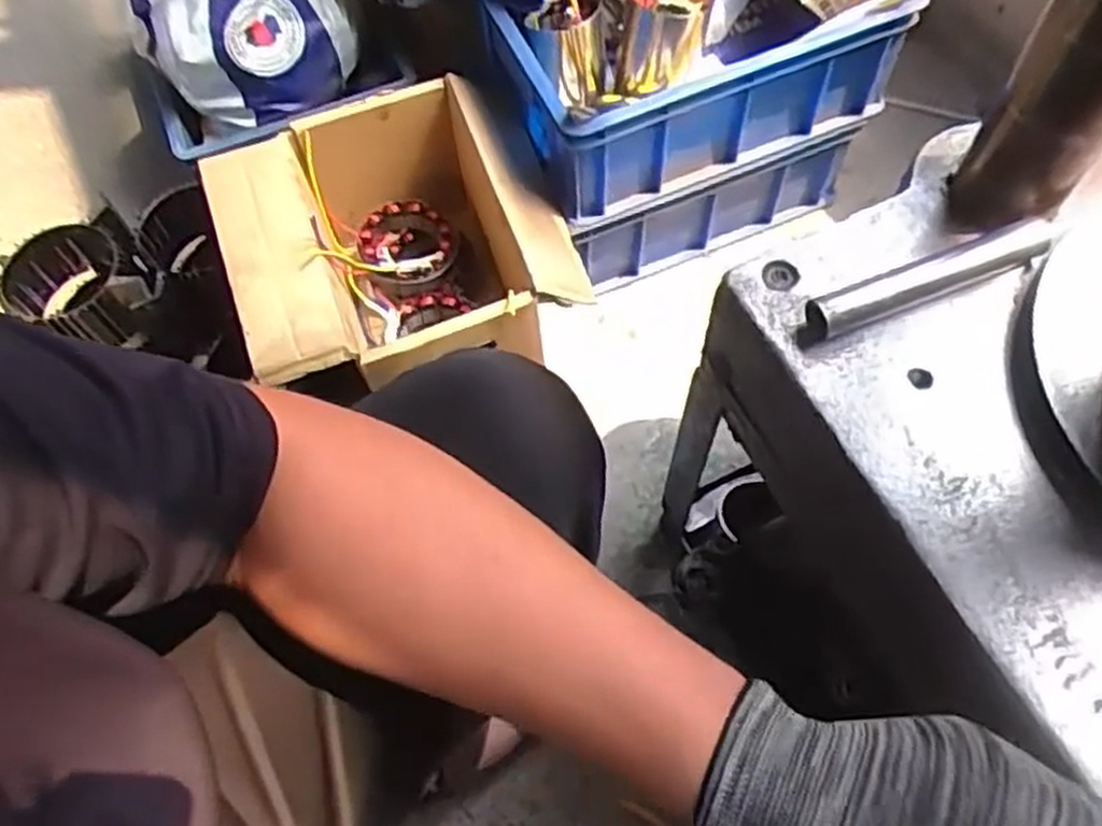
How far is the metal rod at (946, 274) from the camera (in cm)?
50.6
